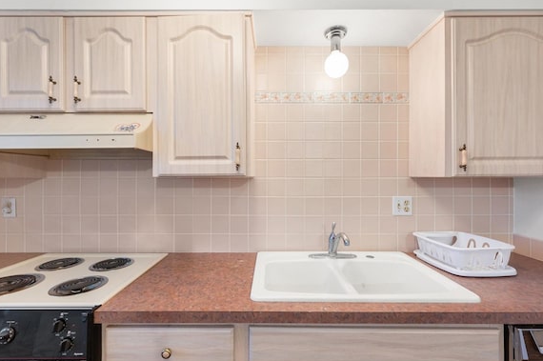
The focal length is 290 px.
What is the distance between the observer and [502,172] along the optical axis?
1228 millimetres

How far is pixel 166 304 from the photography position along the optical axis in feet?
3.20

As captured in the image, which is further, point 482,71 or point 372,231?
point 372,231

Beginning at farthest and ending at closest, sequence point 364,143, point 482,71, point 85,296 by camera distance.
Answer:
1. point 364,143
2. point 482,71
3. point 85,296

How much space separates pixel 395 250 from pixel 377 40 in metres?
1.15

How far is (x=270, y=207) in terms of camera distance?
163cm

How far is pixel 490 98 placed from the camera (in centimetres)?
122

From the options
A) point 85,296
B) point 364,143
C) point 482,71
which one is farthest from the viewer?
point 364,143

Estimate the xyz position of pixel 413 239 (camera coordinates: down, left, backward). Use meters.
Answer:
(0.33, -0.81, -1.60)

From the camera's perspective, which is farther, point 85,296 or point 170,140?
point 170,140

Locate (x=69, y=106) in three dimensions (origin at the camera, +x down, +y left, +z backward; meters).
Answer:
(-0.34, 0.91, -1.35)

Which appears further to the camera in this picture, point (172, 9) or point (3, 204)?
point (3, 204)

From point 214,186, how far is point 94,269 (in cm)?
68

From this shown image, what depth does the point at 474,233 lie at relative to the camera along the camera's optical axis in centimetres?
157

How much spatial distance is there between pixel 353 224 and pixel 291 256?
1.31 feet

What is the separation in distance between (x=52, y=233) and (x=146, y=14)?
1.27 meters

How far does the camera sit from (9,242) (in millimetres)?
1665

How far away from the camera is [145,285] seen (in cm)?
116

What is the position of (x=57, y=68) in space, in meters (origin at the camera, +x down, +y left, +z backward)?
(-0.50, 0.96, -1.34)

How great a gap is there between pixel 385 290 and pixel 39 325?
1372 mm

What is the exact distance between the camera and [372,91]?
159 centimetres

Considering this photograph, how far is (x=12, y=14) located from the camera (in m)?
1.36

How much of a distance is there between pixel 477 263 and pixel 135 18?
1.86m
